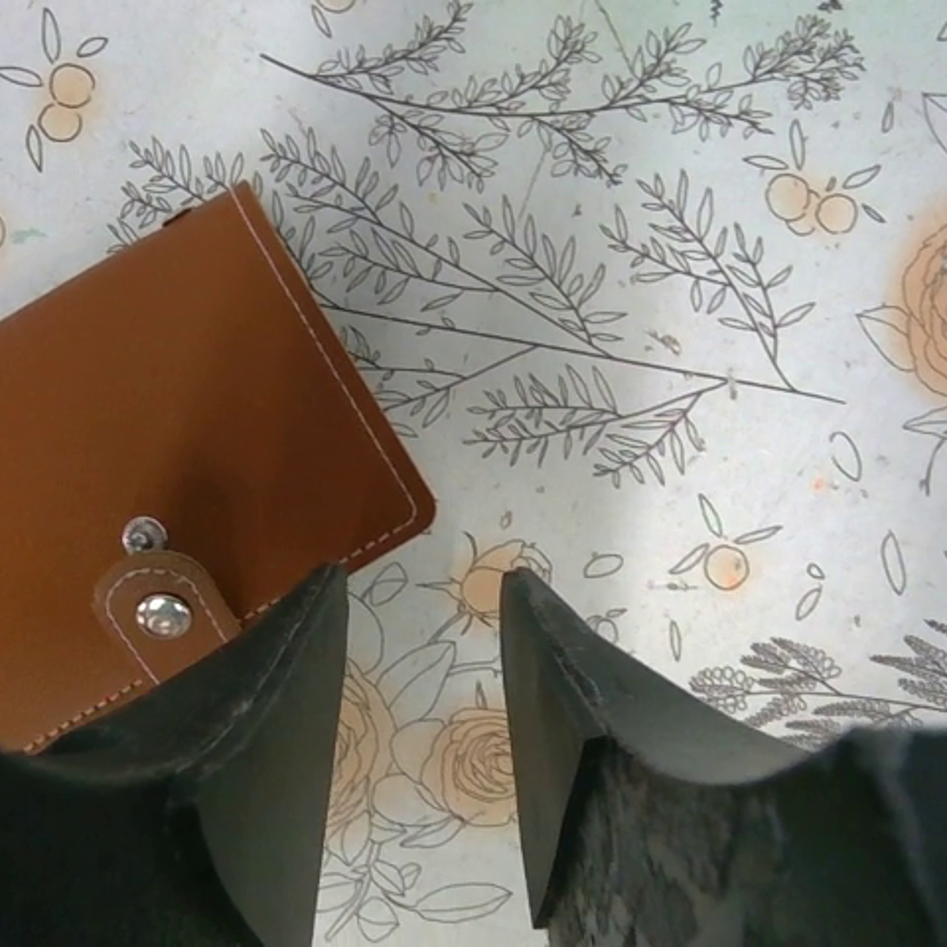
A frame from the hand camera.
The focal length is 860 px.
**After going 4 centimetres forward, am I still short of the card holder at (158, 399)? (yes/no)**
No

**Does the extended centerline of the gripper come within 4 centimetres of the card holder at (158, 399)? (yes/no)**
No

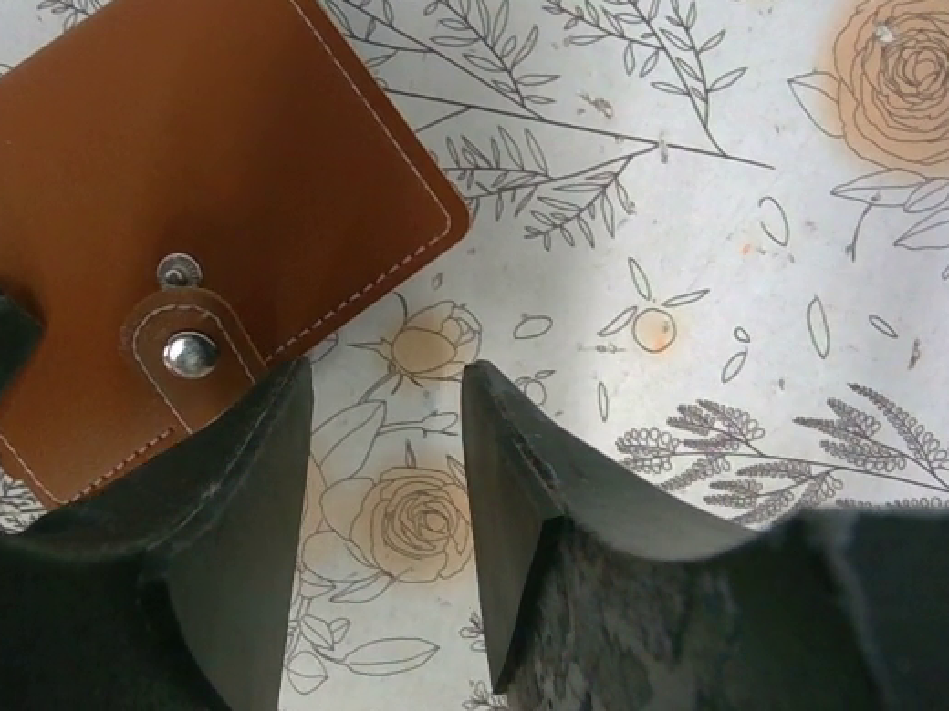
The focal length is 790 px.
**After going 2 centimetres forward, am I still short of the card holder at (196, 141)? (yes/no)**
Yes

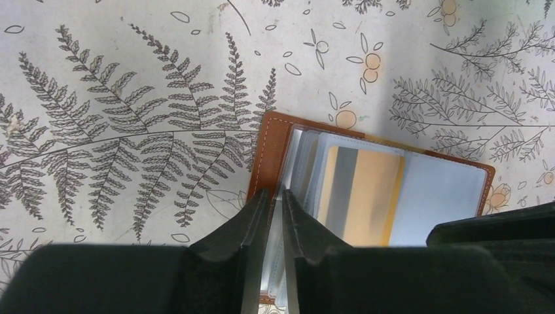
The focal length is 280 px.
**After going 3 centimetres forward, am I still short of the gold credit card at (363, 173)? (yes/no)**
No

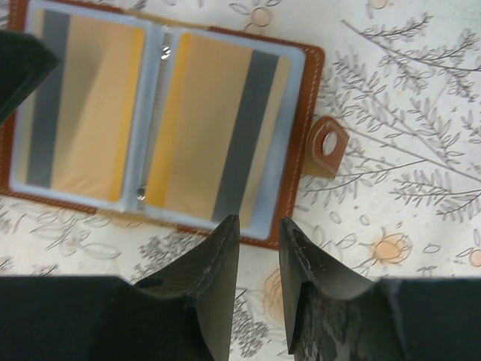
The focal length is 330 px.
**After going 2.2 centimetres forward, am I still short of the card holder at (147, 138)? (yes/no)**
Yes

